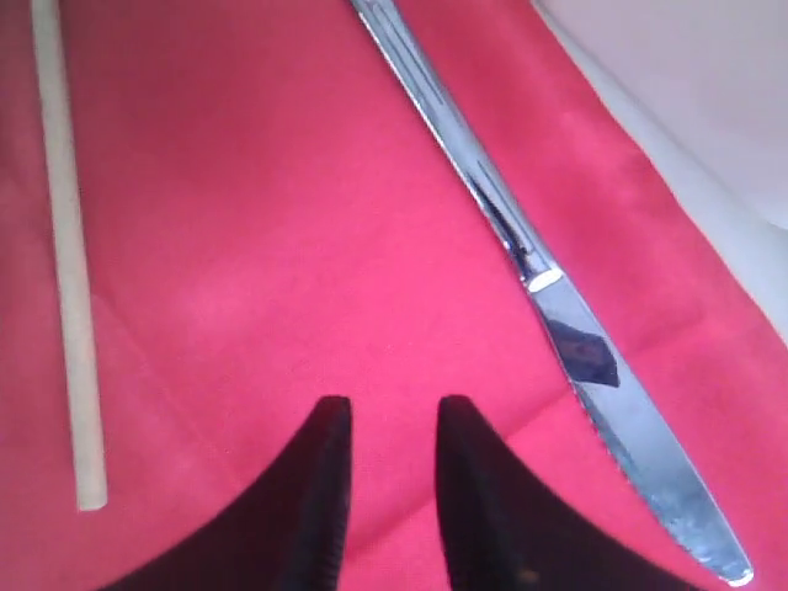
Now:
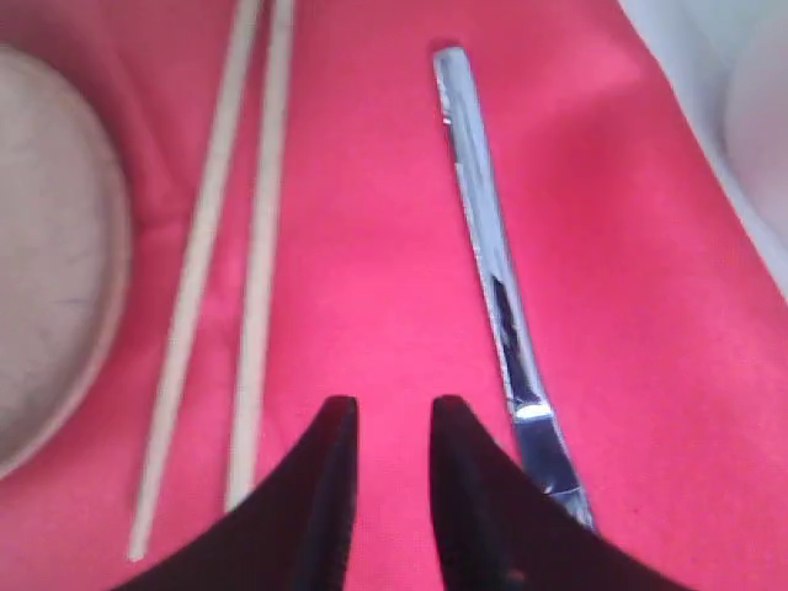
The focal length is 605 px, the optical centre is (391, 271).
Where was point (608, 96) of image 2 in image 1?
out of view
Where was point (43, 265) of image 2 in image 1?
out of view
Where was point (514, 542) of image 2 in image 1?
on the gripper
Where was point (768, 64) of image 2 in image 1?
out of view
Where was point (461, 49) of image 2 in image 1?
out of view
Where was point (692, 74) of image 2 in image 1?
out of view
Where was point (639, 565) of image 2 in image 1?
on the gripper
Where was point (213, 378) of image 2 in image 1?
[22, 275]
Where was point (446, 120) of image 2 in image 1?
out of view
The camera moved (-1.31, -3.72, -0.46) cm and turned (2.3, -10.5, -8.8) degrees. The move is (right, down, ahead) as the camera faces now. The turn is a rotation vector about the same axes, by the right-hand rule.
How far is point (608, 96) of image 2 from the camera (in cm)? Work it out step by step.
In image 1: out of view, so can't triangulate
Estimated depth ≈ 17.3 cm
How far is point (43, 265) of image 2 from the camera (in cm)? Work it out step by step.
In image 1: out of view, so can't triangulate
Estimated depth ≈ 19.2 cm
